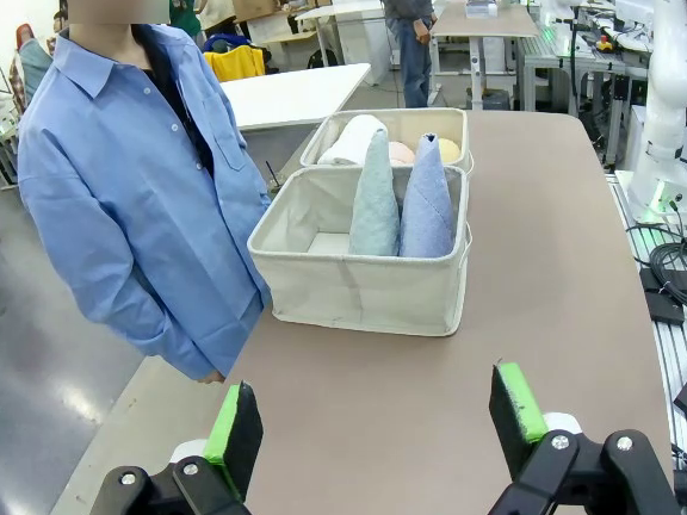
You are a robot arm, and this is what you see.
Is it the white roll at <352, 142> or the grey-green cone at <375, 198> that's closer to the camera?
the grey-green cone
Find the depth of the lavender-blue cone at <427, 203>.
583 mm
What's the depth to the blue shirt at <125, 182>?
472 mm
Determine the distance from the lavender-blue cone at <427, 203> to the grey-green cone at <375, 198>.
79 mm
Along the viewing direction, how far away is the spot at pixel <12, 347>?
1995 mm
I'm trying to figure out if the spot at pixel <382, 59> or the bare bench at <544, 266> is closer to the camera. Which?
the bare bench at <544, 266>
